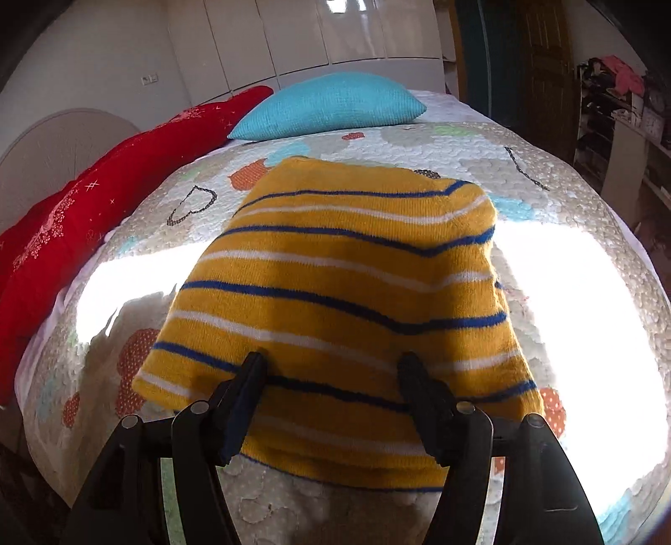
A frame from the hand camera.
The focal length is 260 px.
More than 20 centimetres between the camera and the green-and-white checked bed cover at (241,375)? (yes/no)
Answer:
No green-and-white checked bed cover in this image.
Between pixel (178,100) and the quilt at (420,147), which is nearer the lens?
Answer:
The quilt at (420,147).
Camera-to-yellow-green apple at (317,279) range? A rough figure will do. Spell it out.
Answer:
Yellow-green apple not visible.
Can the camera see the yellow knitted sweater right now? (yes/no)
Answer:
Yes.
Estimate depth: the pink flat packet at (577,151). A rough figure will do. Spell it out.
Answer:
No pink flat packet in this image.
